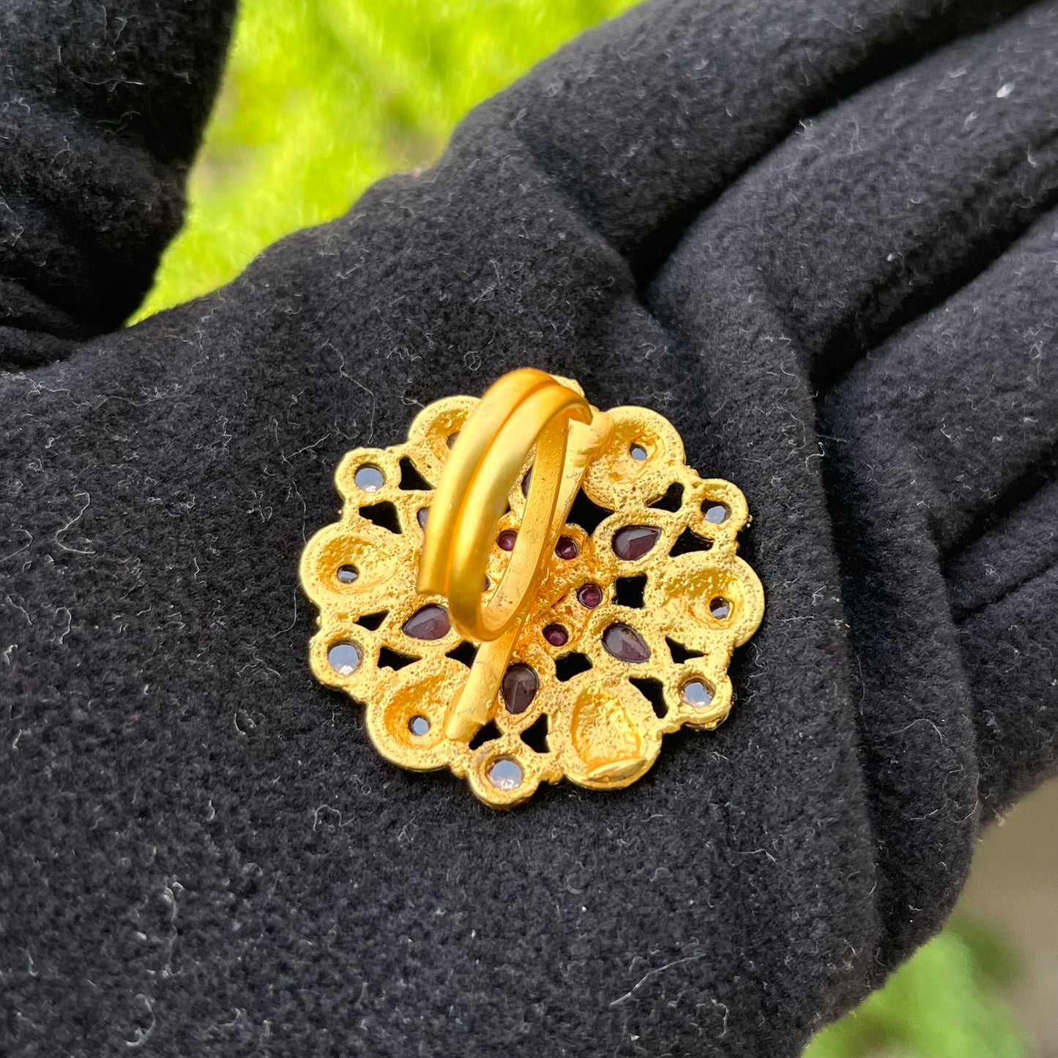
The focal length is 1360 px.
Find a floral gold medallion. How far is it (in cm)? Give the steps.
Location: (532, 591)
Endpoints: (307, 594), (761, 587)
Span in pixels = √((761 - 307)² + (594 - 587)²) = 454 px
Real span ≈ 3.8 cm
Depth = focal length · real span / span in pixels = 1360 · 3.8 / 454 = 11.4 cm
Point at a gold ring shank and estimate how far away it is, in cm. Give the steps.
Location: (487, 498)
Endpoints: (459, 630), (539, 371)
Span in pixels = √((539 - 459)² + (630 - 371)²) = 271 px
Real span ≈ 2.0 cm
Depth = focal length · real span / span in pixels = 1360 · 2.0 / 271 = 10.0 cm
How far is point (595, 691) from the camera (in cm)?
11.2
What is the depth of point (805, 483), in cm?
11.7
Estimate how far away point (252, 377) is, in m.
0.121
